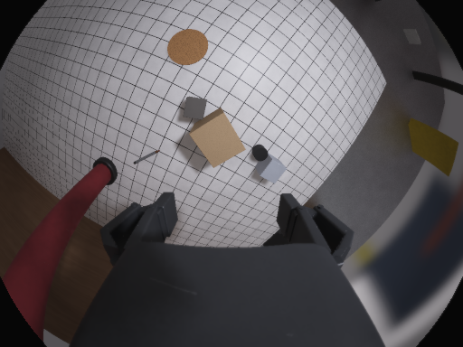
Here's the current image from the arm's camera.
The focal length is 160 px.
Give me the side offset to the block at (x=270, y=168), measured from the fingertips. No need to be exact.
right: 11 cm
Tell me the along-axis distance from the gripper's tips to pixel (x=284, y=72). No need to be exact.
roughly 27 cm
Lateral shift needed to align the end effector with the cap at (x=259, y=152)? No need to be exact.
right: 8 cm
what is distance of the pencil to the camera
No need to be exact.
roughly 37 cm
